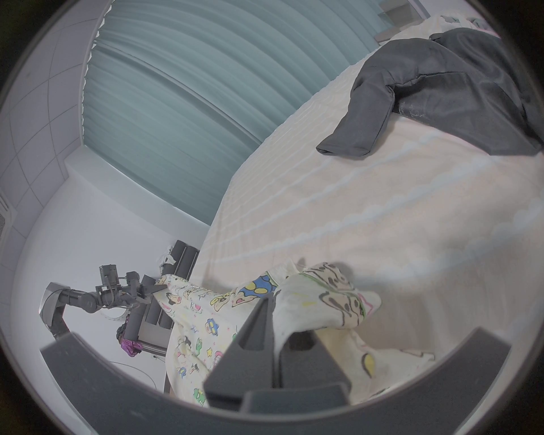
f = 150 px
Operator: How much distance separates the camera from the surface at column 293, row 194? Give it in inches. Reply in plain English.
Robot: The camera is separated from the surface at column 293, row 194 by 12.5 in.
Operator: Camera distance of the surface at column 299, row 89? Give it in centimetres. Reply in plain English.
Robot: The surface at column 299, row 89 appears at a camera distance of 87.8 cm.
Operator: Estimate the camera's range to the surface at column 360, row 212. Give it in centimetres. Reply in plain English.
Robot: From the viewpoint of this photo, the surface at column 360, row 212 is 16.8 cm away.
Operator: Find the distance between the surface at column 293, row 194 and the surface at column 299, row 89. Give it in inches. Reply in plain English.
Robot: Measured point to point, the surface at column 293, row 194 and the surface at column 299, row 89 are 43.1 in apart.
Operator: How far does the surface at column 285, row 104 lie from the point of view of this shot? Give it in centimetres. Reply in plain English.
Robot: In this image, the depth of the surface at column 285, row 104 is roughly 98.4 cm.
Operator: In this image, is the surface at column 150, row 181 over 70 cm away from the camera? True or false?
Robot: True
